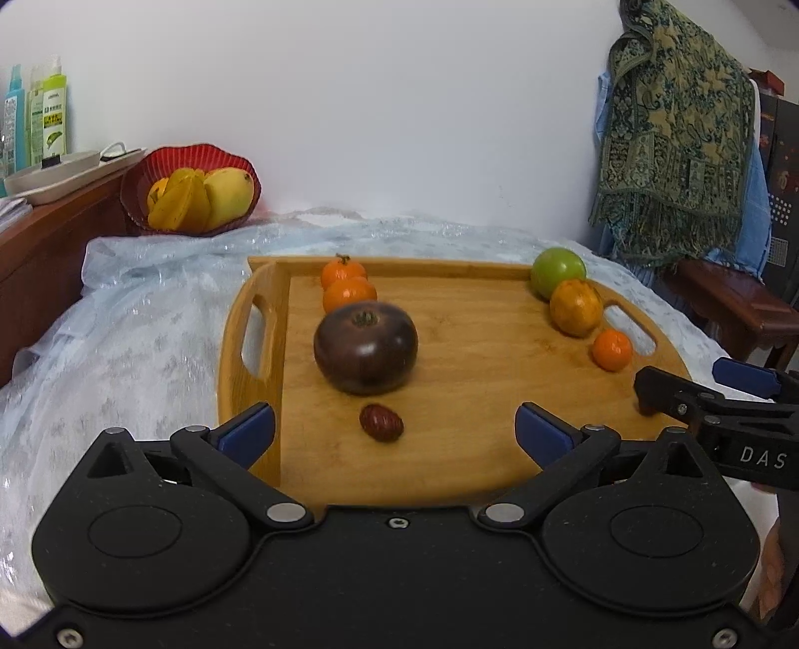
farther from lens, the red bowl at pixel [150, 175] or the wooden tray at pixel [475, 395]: The red bowl
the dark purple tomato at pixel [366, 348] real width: 0.063m
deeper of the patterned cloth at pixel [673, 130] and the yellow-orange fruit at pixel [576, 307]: The patterned cloth
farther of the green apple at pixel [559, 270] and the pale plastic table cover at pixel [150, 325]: The green apple
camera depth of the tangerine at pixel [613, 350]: 0.270m
